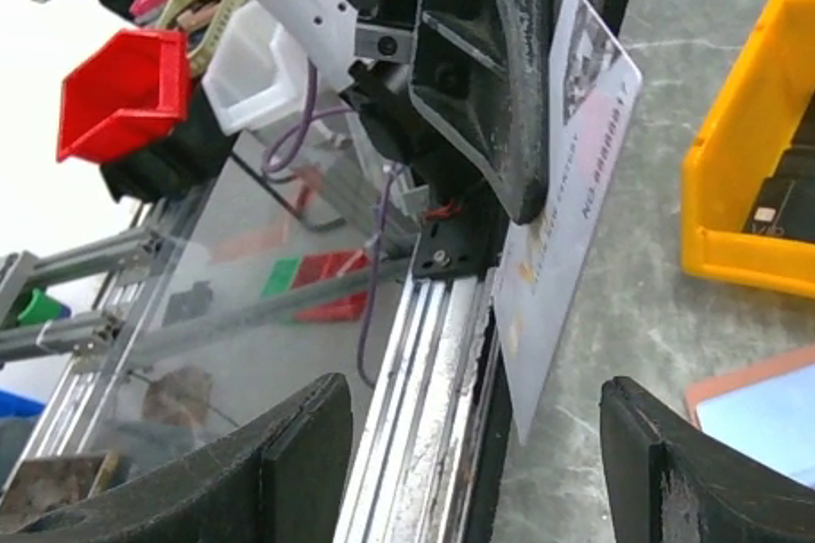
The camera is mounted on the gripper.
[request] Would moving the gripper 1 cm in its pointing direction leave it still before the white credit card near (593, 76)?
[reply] Yes
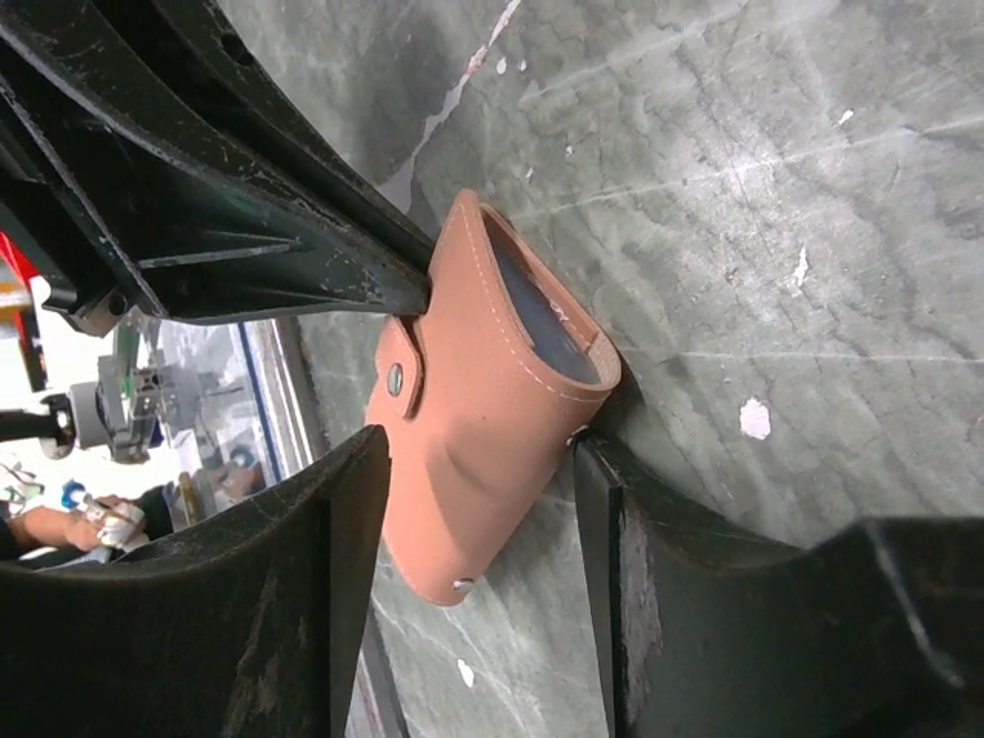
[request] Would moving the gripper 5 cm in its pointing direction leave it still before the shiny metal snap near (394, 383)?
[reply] No
